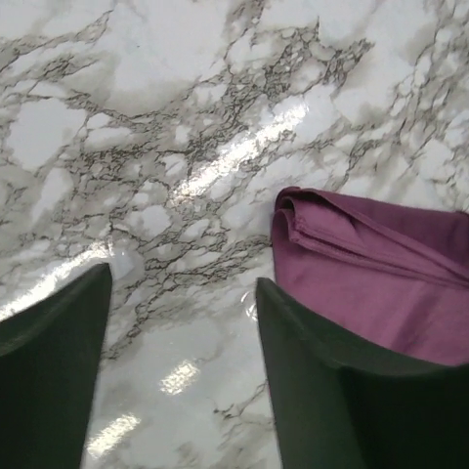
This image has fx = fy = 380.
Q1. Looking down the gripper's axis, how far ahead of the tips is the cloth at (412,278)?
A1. About 0.101 meters.

